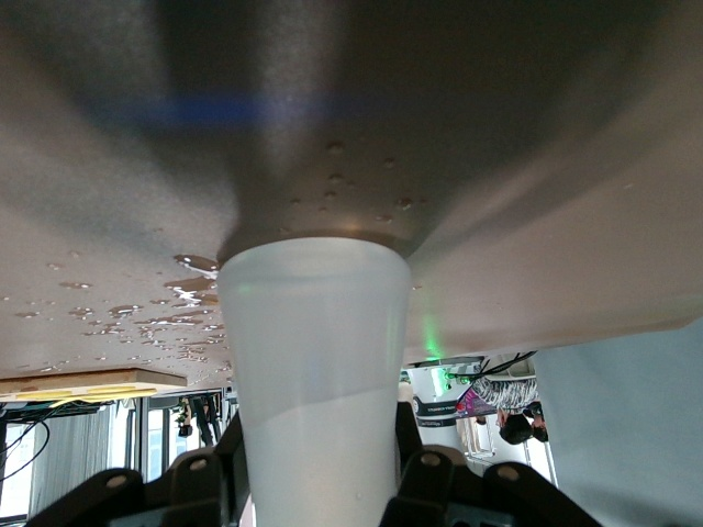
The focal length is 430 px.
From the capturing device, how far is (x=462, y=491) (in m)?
0.108

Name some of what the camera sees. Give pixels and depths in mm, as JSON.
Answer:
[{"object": "whitish bottle", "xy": [317, 351], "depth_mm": 120}]

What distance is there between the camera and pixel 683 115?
0.085 metres

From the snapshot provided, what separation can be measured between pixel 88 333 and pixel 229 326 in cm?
16.5

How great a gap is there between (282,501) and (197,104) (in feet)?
0.351

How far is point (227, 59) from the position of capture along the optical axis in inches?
2.36

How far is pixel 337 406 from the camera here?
0.120 metres

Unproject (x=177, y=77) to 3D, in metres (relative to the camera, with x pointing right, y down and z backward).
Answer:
(-0.026, -0.028, -0.062)

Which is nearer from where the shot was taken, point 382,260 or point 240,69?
point 240,69

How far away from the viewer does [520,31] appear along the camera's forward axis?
0.060 meters

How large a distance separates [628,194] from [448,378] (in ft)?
3.772

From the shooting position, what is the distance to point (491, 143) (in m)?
0.089

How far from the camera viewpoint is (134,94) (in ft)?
0.211

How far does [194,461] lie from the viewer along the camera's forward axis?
0.114 m

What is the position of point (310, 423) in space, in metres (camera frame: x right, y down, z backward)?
(-0.012, 0.044, -0.119)

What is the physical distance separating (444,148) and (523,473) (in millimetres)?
81

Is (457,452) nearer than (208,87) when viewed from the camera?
No

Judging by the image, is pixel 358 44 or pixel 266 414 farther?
pixel 266 414
